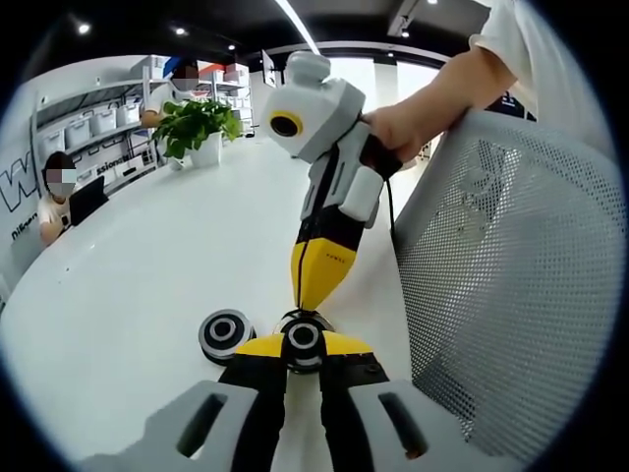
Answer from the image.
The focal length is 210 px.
shallower of pixel [200, 379] and pixel [417, 265]	pixel [200, 379]
distance from camera to pixel [268, 110] (centimetres)	14
pixel [335, 269] z distance from camera (centimetres)	13
pixel [192, 370] z-depth (centimetres)	11
pixel [356, 75] distance from viewpoint (centimetres)	415
